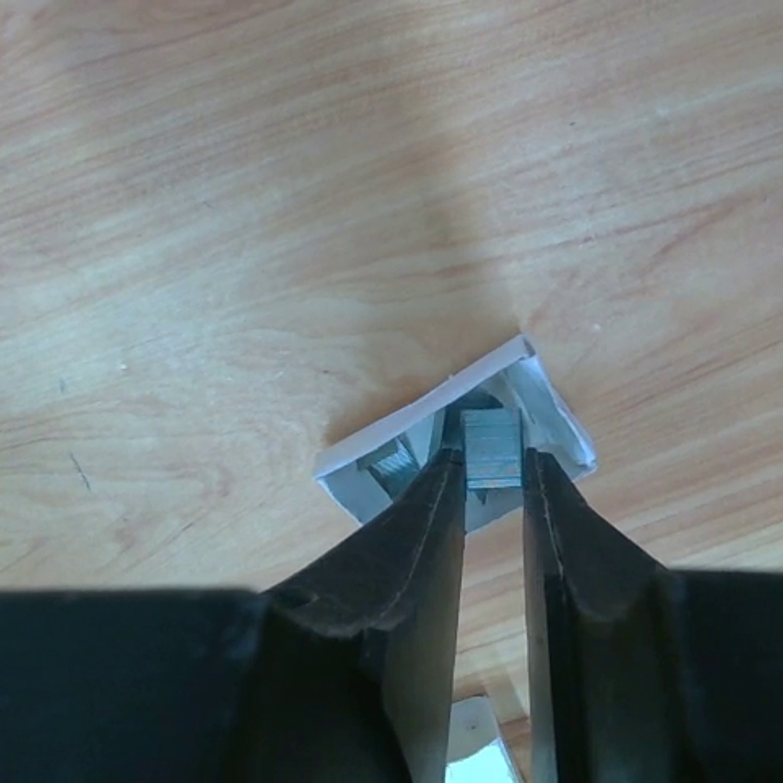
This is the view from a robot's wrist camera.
<question>Estimate how far the small open white box near column 369, row 465 sits to the left or right of the gripper tips.</question>
<answer>0.9 in to the left</answer>
